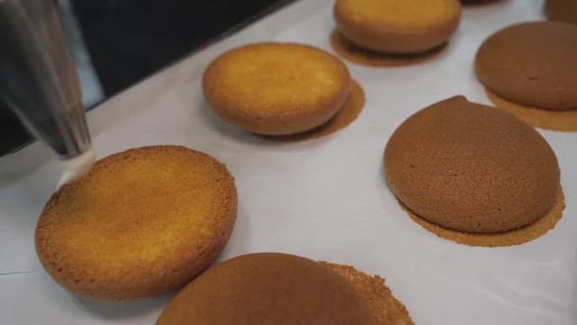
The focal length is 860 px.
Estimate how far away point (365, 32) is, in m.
0.371
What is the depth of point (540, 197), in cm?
29.4
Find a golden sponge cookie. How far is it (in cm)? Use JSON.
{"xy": [138, 223], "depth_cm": 27.4}
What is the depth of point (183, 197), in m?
0.284
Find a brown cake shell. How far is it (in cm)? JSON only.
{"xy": [471, 167], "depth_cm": 29.7}
